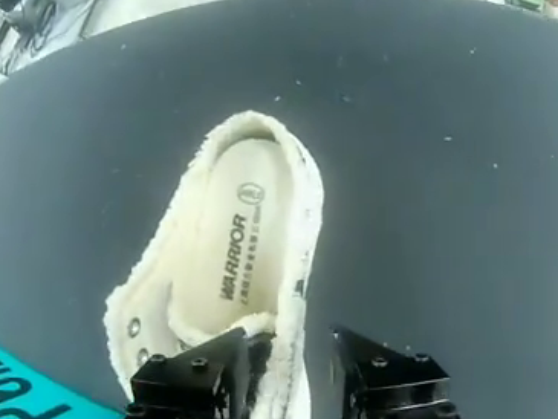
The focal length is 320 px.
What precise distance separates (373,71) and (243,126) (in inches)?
4.14

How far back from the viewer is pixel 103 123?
26.0cm

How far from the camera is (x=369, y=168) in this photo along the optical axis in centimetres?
20.0

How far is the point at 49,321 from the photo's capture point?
0.844 ft

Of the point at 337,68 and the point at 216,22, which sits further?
the point at 216,22

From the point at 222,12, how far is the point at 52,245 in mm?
271

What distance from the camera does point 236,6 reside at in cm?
24.0

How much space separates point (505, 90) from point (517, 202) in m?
0.082

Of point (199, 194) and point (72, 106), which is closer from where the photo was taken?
point (199, 194)

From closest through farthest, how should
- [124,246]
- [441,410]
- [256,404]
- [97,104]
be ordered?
[441,410] < [256,404] < [124,246] < [97,104]

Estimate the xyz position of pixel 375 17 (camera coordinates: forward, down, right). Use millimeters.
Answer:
(210, -148, 73)

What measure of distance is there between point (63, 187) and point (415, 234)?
30.8 cm

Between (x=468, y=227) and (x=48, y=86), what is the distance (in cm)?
44.6

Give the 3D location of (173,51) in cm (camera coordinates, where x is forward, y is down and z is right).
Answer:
(24.9, -13.9, -9.3)

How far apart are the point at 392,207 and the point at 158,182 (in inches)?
6.68

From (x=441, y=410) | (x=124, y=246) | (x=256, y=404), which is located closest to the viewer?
(x=441, y=410)

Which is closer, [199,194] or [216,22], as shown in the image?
[199,194]

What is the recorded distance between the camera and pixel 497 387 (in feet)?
0.530

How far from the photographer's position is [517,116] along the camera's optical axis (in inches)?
6.99

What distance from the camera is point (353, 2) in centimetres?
21.5

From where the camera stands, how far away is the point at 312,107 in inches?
8.39

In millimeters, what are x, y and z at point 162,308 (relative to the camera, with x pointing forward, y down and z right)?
(137, 45, -53)

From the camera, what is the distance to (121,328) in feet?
0.388
